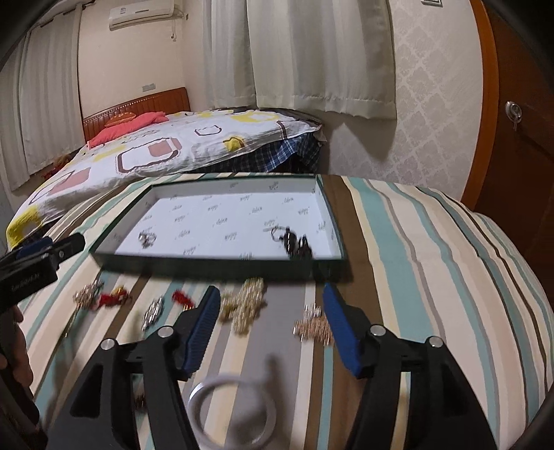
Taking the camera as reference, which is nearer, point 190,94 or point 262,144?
point 262,144

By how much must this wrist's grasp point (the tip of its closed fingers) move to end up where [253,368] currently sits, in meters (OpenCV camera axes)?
(-0.015, 0.070, 0.019)

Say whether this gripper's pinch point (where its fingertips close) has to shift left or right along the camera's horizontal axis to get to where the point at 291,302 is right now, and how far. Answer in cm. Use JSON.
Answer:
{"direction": "right", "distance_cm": 2.0}

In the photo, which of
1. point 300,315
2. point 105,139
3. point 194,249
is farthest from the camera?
point 105,139

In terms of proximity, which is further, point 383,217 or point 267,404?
point 383,217

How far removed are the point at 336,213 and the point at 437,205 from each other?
246mm

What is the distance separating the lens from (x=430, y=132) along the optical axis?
528 millimetres

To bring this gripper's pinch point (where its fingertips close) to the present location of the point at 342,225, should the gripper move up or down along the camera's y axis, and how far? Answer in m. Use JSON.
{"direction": "up", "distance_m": 0.054}

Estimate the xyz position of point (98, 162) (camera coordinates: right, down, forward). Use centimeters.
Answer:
(-69.9, -30.4, 60.9)

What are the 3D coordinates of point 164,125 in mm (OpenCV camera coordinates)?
(-804, -857, 1306)

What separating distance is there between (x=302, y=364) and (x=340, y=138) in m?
0.970

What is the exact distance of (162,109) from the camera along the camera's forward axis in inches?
78.65

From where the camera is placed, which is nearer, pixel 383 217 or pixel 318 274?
pixel 318 274

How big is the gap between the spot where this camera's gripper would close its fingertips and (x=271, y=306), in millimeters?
75

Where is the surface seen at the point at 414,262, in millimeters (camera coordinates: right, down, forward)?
(187, 32, 227)

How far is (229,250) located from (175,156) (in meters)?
0.583

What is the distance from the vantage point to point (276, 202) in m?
0.353

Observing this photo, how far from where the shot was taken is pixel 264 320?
0.609 ft

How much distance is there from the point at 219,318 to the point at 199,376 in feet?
0.198

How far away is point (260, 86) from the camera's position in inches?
40.98

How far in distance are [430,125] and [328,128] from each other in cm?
50.0

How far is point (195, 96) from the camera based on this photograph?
6.628ft

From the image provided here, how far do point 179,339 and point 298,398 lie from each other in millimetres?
114

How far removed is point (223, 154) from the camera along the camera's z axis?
73.4 centimetres

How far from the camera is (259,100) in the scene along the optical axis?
1100 millimetres

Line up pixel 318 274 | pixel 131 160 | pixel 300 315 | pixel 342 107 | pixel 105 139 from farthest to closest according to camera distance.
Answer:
pixel 105 139 → pixel 342 107 → pixel 131 160 → pixel 318 274 → pixel 300 315

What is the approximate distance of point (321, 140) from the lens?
0.938 m
